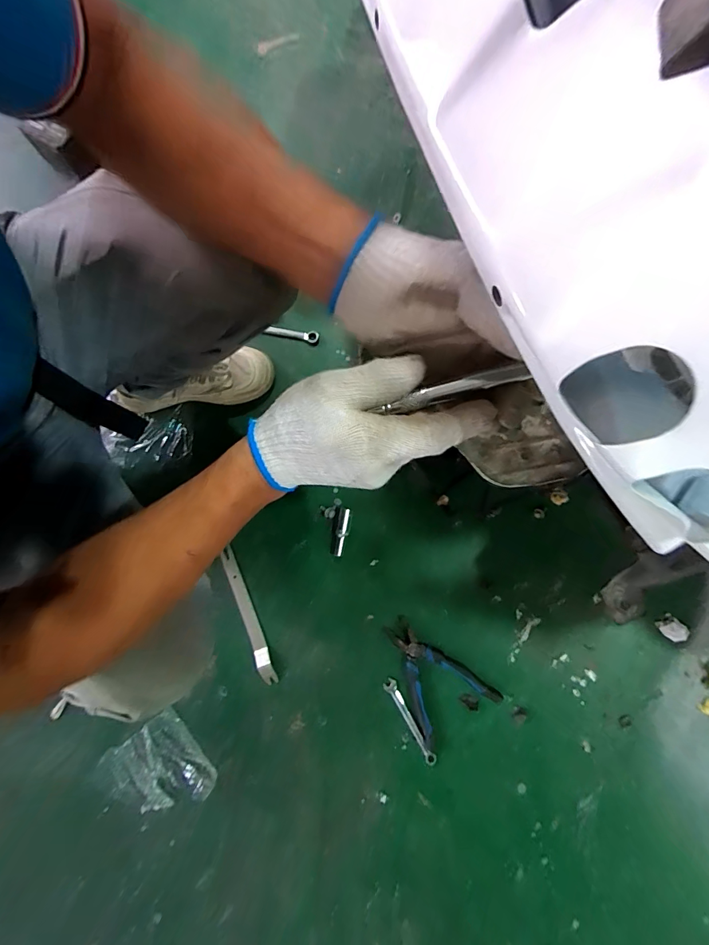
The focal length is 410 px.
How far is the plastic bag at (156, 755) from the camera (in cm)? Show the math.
Edge pixels: (100, 789), (188, 729)
Physical span across the line of sight: about 17.1 cm
Span in the image = sqrt((188 - 100)^2 + (789 - 729)^2) = 107 px
Distance = focal length * physical span / span in the image = 410 * 17.1 / 107 = 65.5 cm
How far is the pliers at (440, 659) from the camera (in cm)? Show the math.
Edge pixels: (400, 618), (432, 763)
Physical span across the line of sight: about 23.8 cm
Span in the image = sqrt((432 - 400)^2 + (763 - 618)^2) = 148 px
Distance = focal length * physical span / span in the image = 410 * 23.8 / 148 = 65.9 cm
